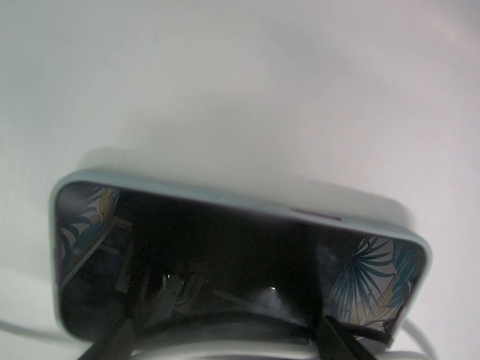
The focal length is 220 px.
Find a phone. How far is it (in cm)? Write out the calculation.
Pixel: (166, 251)
Edge pixels: (53, 254), (429, 260)
Size in pixels = √((429 − 53)² + (260 − 254)²) = 376 px
Physical size ≈ 15.8 cm
Depth = focal length × physical size / size in pixels = 220 × 15.8 / 376 = 9.2 cm
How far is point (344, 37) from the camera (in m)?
0.078
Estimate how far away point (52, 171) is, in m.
0.087
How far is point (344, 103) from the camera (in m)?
0.084
